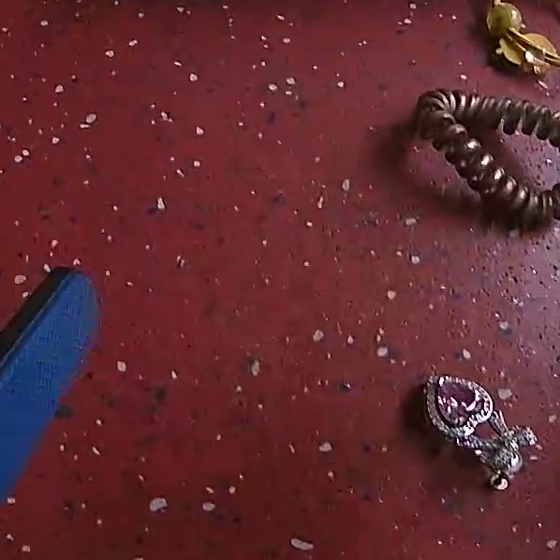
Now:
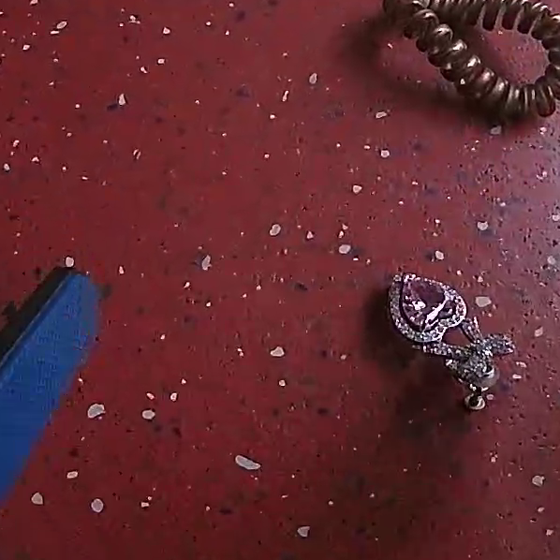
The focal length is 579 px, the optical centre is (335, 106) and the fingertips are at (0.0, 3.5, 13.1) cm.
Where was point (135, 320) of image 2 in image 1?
[190, 422]
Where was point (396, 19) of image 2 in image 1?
[425, 129]
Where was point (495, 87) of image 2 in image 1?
[517, 195]
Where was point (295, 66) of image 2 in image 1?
[328, 173]
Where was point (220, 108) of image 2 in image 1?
[258, 215]
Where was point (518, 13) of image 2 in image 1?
[537, 122]
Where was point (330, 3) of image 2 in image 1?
[357, 104]
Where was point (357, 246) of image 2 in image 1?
[393, 349]
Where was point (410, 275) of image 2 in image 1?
[444, 377]
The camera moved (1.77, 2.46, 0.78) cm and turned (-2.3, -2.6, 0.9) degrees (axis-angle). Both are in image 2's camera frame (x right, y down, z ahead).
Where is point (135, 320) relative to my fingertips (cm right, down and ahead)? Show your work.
In image 1: (190, 422)
Lens distortion: significant, but it mostly cancels in the depth
Corrected for the turn = (190, 422) rotated by (2.3, 2.6, -0.9) degrees = (225, 391)
Disparity in x = 225 − 135 = 90 px
Pixels from centre = 225 − 335 = -110 px
Depth = (focal length × move right − pixels from centre × move ahead) / disparity = (579 × 1.77 − (-110) × 0.78) / 90 = (1024.83 − (-85.8)) / 90 = 1110.63 / 90 = 12.3 cm
Right of the camera ≈ -4.7 cm
Down from the camera ≈ 5.0 cm
Offset = (right, down, depth) − fingertips = (-4.7, 5.0, 12.3) − (0.0, 3.5, 13.1) = (-4.7, 1.5, -0.8) cm
Between the fingers? maybe
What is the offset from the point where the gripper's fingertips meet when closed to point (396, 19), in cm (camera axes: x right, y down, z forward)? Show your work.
In image 1: (425, 129)
Lens distortion: small
Corrected for the turn = (425, 129) rotated by (2.3, 2.6, -0.9) degrees = (452, 104)
Disparity in y = 104 − 19 = 85 px
Pixels from centre = 104 − 106 = -2 px
Depth = (focal length × move down − pixels from centre × move ahead) / disparity = (579 × 2.46 − (-2) × 0.78) / 85 = (1424.34 − (-1.56)) / 85 = 1425.9 / 85 = 16.8 cm
Right of the camera = (x − centre x) × depth / focal length = (396 − 335) × 16.8 / 579 = 1.8 cm
Down from the camera = (y − centre y) × depth / focal length = (19 − 106) × 16.8 / 579 = -2.5 cm
Offset = (right, down, depth) − fingertips = (1.8, -2.5, 16.8) − (0.0, 3.5, 13.1) = (1.8, -6.0, 3.7) cm
Between the fingers? no
